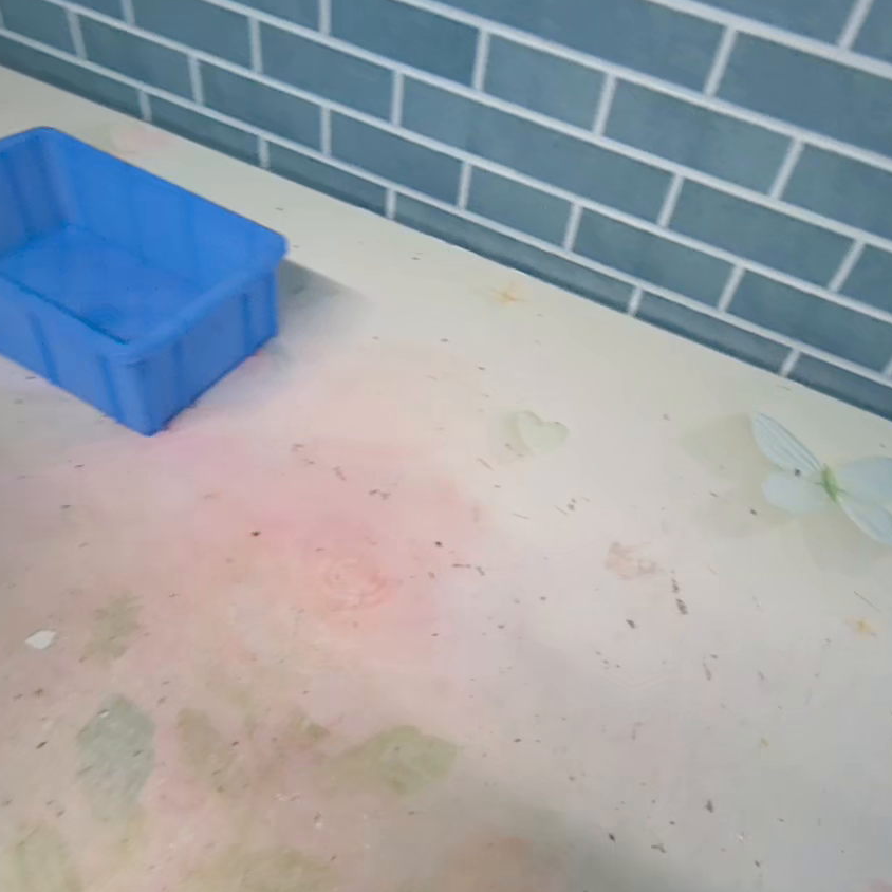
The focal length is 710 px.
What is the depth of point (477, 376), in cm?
47.6
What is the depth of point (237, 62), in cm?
58.6
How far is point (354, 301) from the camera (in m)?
0.51
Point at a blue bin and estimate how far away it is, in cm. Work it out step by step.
Position in the image: (96, 273)
Edge pixels: (14, 360), (125, 163)
Size in the image = √((125 − 14)² + (360 − 163)²) = 226 px
Actual size ≈ 14.3 cm
Distance = focal length × actual size ÷ size in the image = 710 × 14.3 ÷ 226 = 44.9 cm
